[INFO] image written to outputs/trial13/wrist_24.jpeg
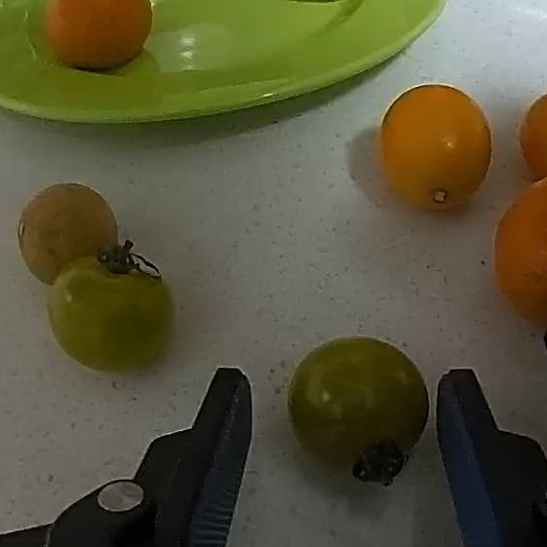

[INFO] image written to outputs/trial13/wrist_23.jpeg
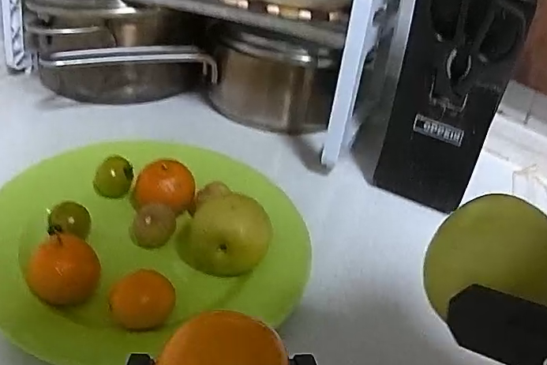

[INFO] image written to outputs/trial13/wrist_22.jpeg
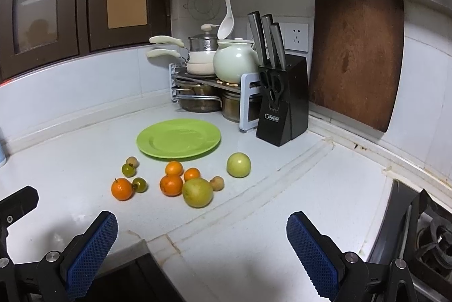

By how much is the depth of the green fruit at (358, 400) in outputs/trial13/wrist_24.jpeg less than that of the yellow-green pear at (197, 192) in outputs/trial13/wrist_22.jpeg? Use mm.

212 mm

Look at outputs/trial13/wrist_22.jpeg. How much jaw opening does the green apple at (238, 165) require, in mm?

roughly 48 mm

